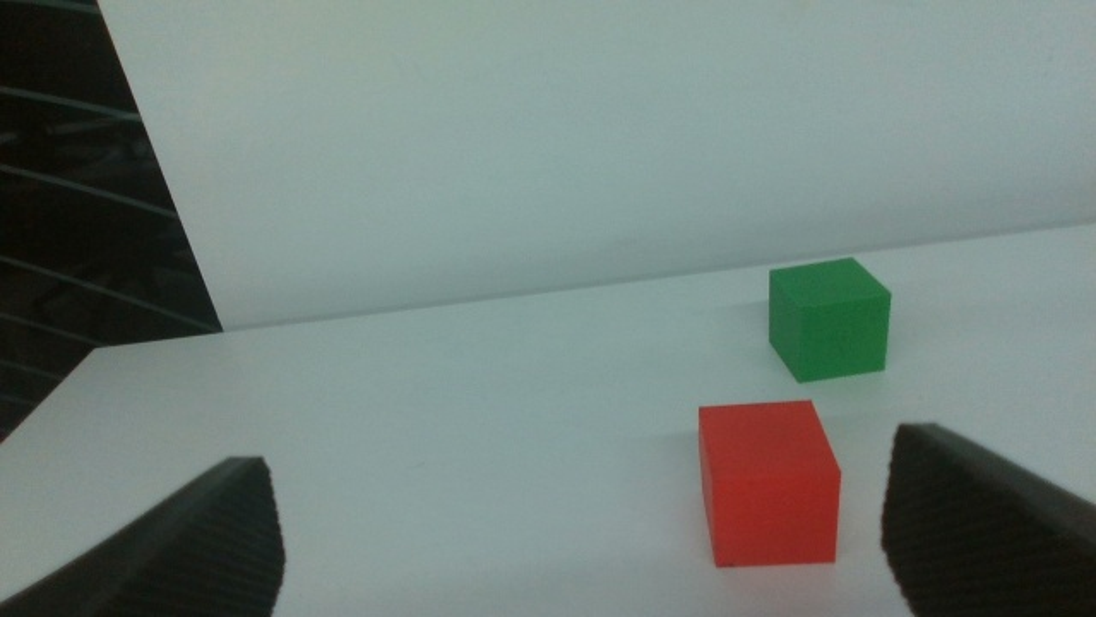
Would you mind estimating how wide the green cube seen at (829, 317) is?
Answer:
Maybe 70 mm.
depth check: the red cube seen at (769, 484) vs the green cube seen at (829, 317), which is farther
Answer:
the green cube
